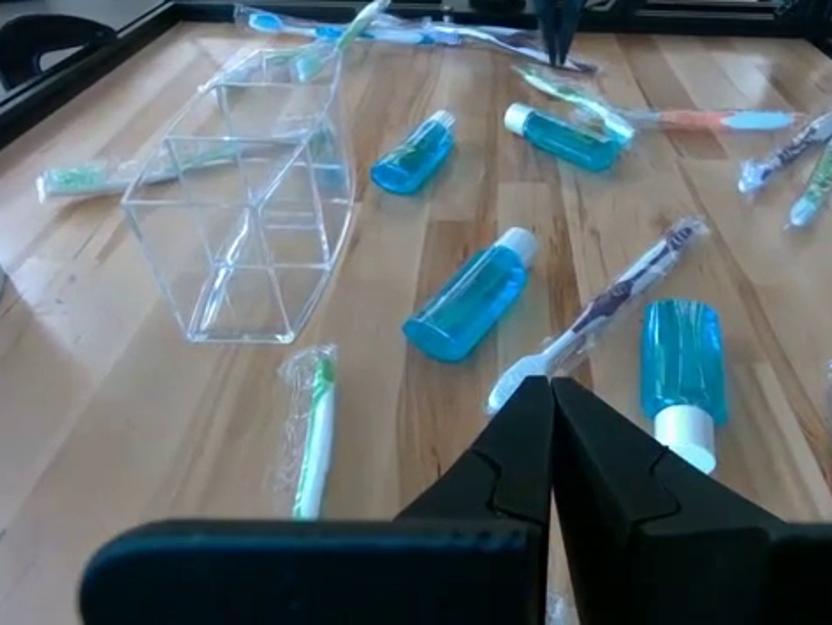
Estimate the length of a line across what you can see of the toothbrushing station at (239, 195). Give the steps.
Real span ~ 14.6 cm
Opposite edges: (124, 204), (352, 188)
Span in the image = sqrt((352 - 124)**2 + (204 - 188)**2) = 229 px
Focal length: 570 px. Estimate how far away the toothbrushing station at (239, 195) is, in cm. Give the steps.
Depth = focal length * real span / span in the image = 570 * 14.6 / 229 = 36.3 cm
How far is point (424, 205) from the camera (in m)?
0.383
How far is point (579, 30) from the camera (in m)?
0.692
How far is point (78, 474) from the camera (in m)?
0.229
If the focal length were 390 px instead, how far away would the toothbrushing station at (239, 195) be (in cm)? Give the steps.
Depth = focal length * real span / span in the image = 390 * 14.6 / 229 = 24.9 cm
